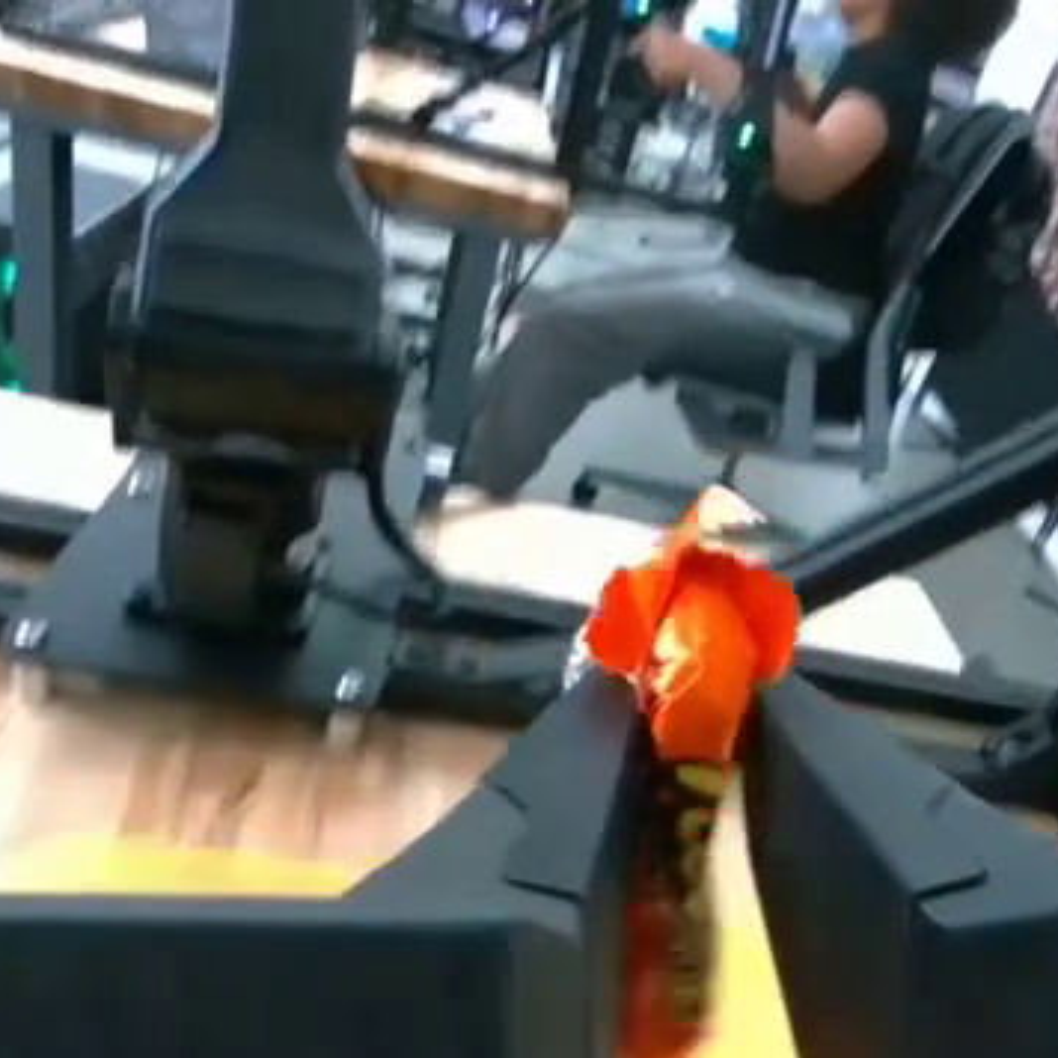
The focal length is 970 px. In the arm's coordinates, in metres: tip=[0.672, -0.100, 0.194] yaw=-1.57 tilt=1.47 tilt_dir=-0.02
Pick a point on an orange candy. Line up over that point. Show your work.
Orange candy: pixel (687, 631)
Where the gripper would land: (698, 711)
Gap right in the image ≈ -0.007 m
Gap up in the image ≈ -0.012 m, after correcting for the viewing angle (in raw pixels, the point is above the landing spot)
Image right, in the arm's axes = (cos(yaw), sin(yaw)) = (cos(-1.57), sin(-1.57)) = (0.001, -1.000)
Image up, in the arm's axes = (-sin(yaw), cos(yaw)) = (1.000, 0.001)
Move = gap right × image right + gap up × image up = -0.007 × (0.001, -1.000) + (-0.012) × (1.000, 0.001) = (-0.012, 0.007) m
Target = tip + move = (0.672, -0.100) + (-0.012, 0.007) = (0.660, -0.093) m
Distance to move = √((-0.012)² + 0.007²) = 0.014 m
Lined up before the move (within 0.02 m)? 0.014 < 0.02, so yes
